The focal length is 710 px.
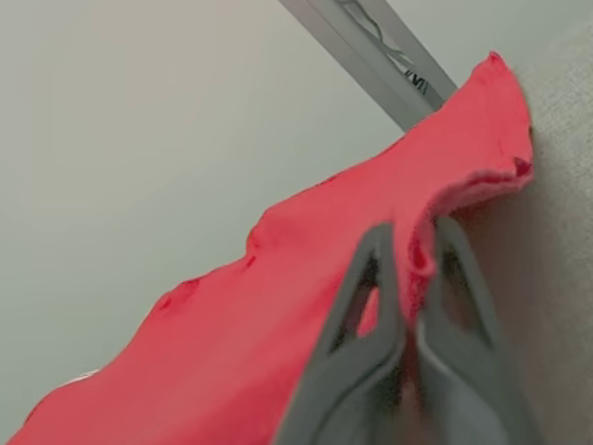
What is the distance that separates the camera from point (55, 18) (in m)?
0.605

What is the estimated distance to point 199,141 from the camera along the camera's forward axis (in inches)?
26.22

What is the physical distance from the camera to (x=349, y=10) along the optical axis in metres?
0.587

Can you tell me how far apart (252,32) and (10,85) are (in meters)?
0.215

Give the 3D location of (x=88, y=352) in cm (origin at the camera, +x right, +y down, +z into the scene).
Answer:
(-21.9, 13.5, 82.1)

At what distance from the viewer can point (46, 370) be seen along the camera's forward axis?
839mm

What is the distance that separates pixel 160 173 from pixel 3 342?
10.95 inches

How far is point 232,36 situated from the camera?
60.4 centimetres

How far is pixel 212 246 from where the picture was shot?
2.404 ft

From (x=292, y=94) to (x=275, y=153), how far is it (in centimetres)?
6.3

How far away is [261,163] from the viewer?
2.218 ft

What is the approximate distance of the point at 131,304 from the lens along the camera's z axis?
2.557ft

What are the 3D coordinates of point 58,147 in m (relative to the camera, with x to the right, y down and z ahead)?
(-0.214, -0.069, 0.676)

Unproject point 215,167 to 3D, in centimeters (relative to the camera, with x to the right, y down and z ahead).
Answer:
(-7.6, -5.1, 68.1)

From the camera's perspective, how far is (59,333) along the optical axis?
0.809 metres
